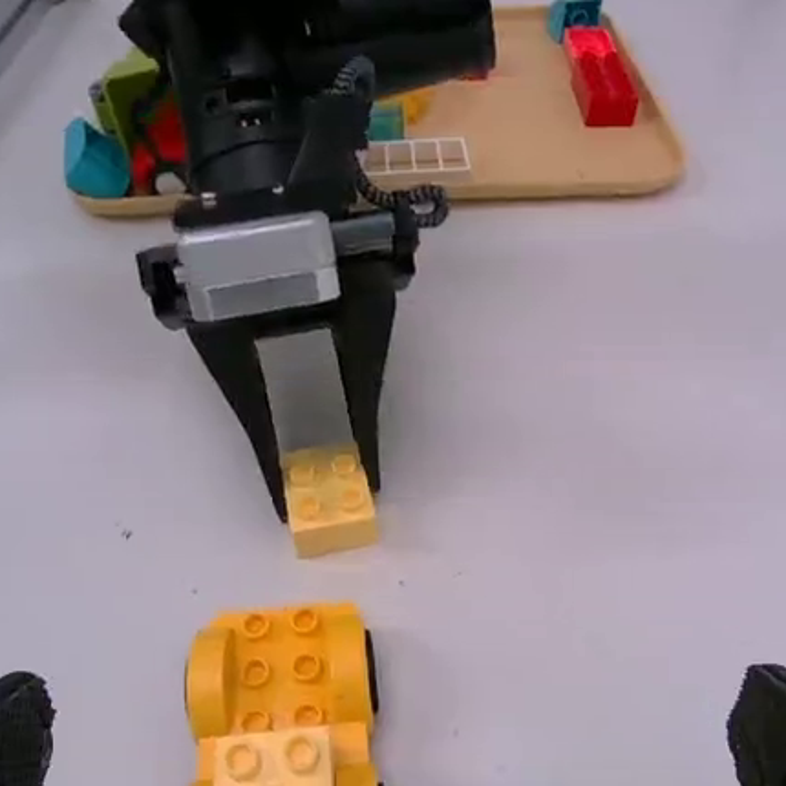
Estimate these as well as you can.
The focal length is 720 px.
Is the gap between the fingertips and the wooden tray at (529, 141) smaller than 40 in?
yes

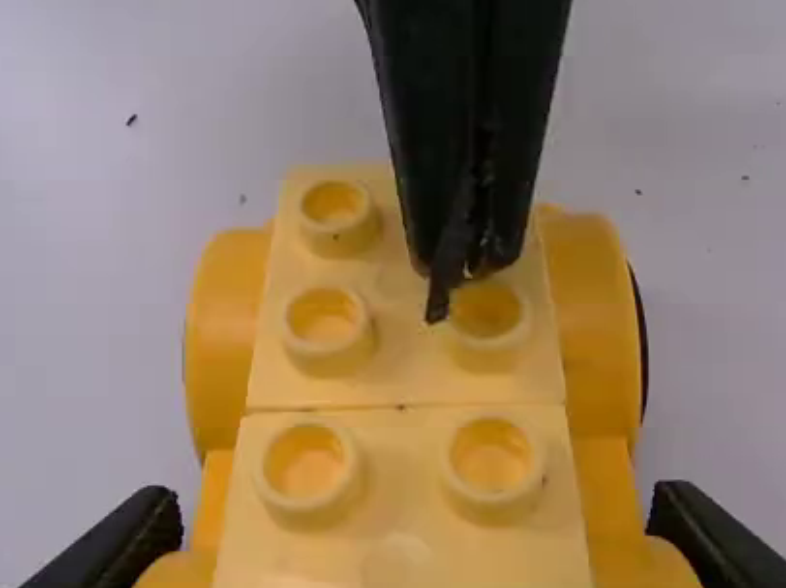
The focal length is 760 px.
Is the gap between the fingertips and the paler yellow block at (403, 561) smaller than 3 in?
yes

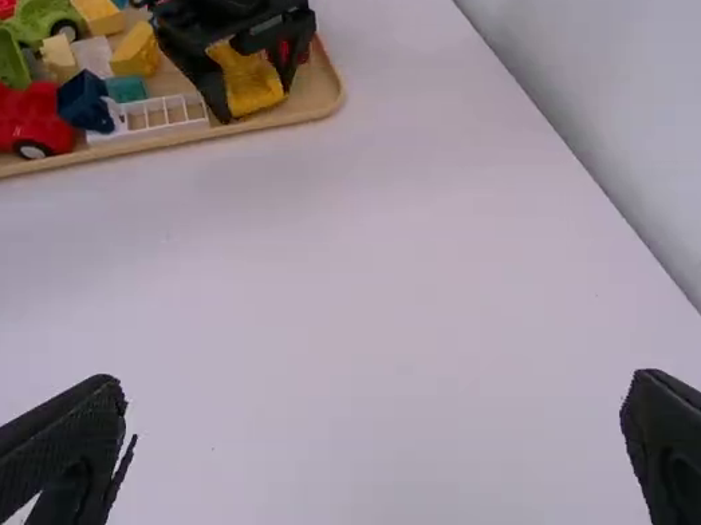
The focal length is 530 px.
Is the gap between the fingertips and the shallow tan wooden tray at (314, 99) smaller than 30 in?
yes

